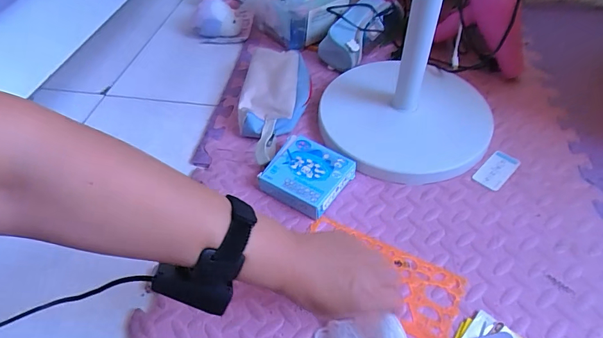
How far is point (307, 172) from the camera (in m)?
0.555
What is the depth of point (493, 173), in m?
0.588
